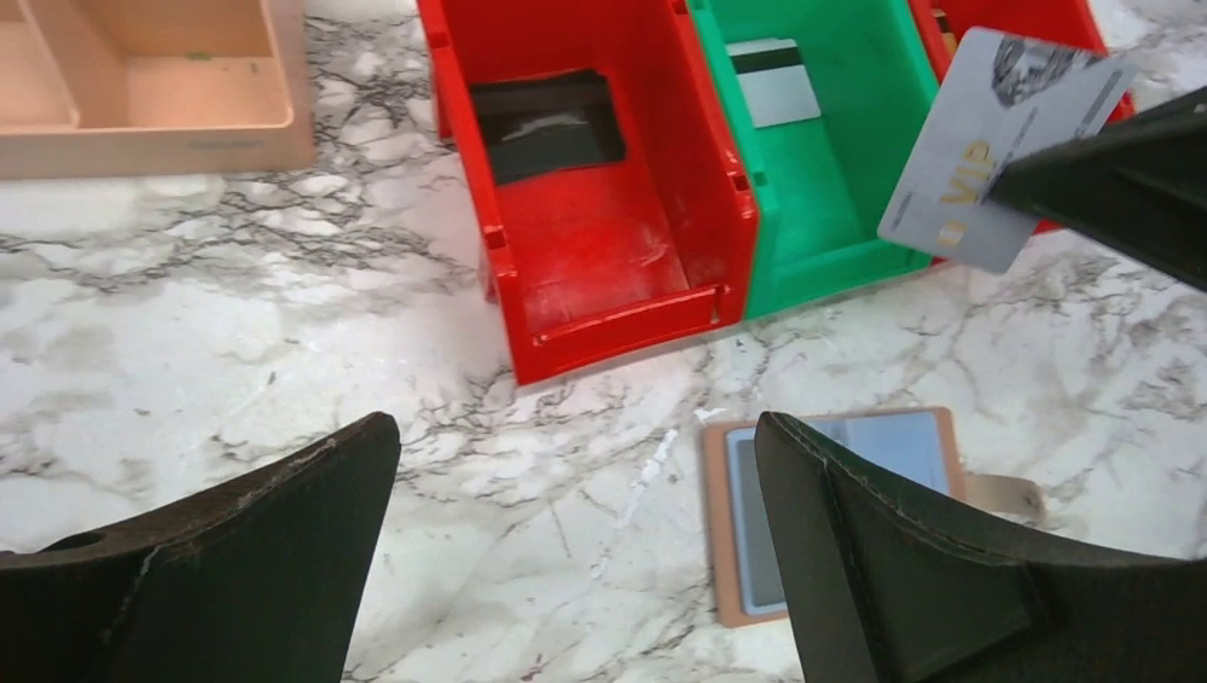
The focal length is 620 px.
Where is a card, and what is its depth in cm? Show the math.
Position in the image: (1032, 91)
Edges: (956, 260), (1054, 44)
Size in the image = sqrt((1054 - 956)^2 + (260 - 44)^2) = 237 px
True size ≈ 8.4 cm
Depth = focal length * true size / size in the image = 620 * 8.4 / 237 = 22.0 cm
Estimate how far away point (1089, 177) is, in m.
0.214
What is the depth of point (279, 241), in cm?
30.2
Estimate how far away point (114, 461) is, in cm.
27.2
